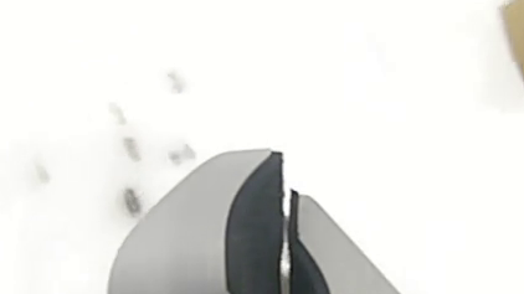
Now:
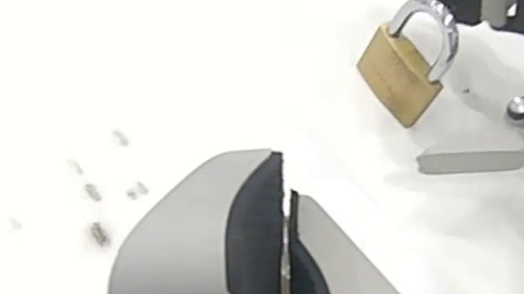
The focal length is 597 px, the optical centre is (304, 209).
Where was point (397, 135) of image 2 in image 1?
[523, 121]
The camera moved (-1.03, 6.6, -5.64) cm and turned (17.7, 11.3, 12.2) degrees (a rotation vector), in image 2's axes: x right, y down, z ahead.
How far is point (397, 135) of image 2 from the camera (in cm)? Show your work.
Same point in image 1: (523, 121)
Lens distortion: small
Corrected for the turn = (523, 121) rotated by (-17.7, -11.3, -12.2) degrees = (393, 276)
Parallax in y = 276 - 135 = 141 px
Pixels from centre = 276 - 209 = 67 px
Depth = (focal length × move down - pixels from centre × move ahead) / parallax = (597 × 6.6 - 67 × (-5.64)) / 141 = (3940.2 - (-377.88)) / 141 = 4318.08 / 141 = 30.6 cm
